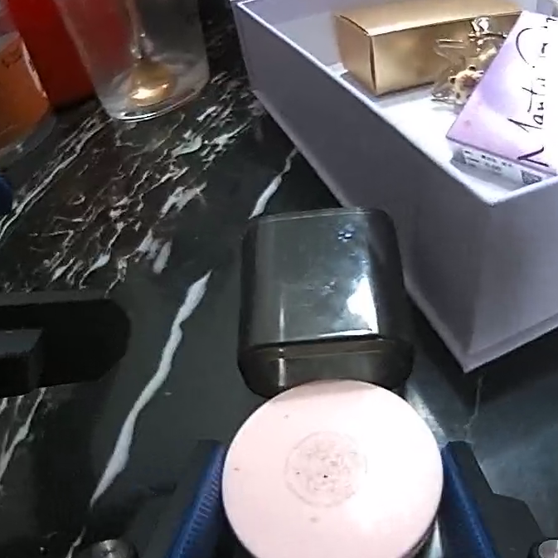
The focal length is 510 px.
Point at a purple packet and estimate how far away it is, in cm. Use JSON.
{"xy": [535, 100], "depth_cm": 18.2}
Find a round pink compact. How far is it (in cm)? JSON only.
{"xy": [332, 517], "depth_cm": 10.1}
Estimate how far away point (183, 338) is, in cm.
16.6
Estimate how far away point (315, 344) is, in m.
0.12
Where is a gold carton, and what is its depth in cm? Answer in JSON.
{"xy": [418, 37], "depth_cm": 22.8}
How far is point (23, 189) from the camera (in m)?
0.25
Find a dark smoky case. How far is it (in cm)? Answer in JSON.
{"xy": [319, 298], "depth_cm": 12.2}
